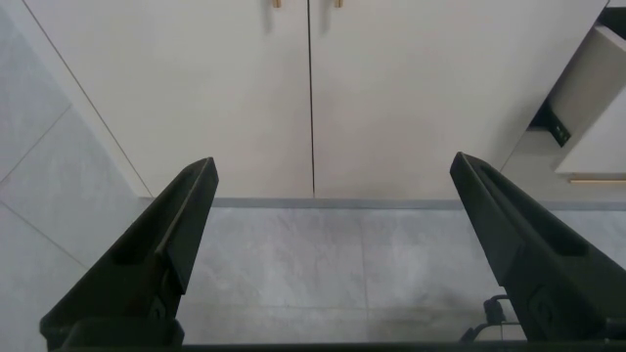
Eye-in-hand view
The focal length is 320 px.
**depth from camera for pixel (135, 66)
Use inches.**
Somewhere near 19.3 inches.

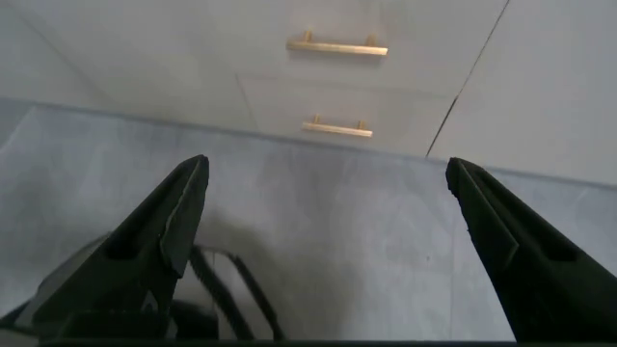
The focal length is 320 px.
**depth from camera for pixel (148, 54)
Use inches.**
Somewhere near 23.0 inches.

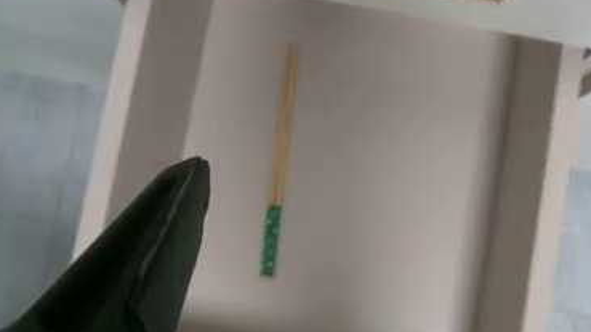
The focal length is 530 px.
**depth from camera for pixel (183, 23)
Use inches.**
Somewhere near 18.9 inches.

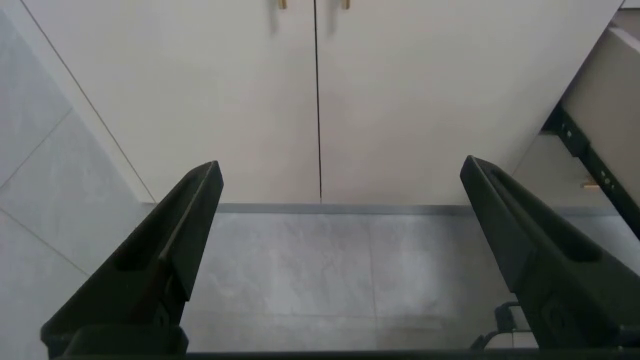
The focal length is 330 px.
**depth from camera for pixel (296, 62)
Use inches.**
Somewhere near 18.9 inches.

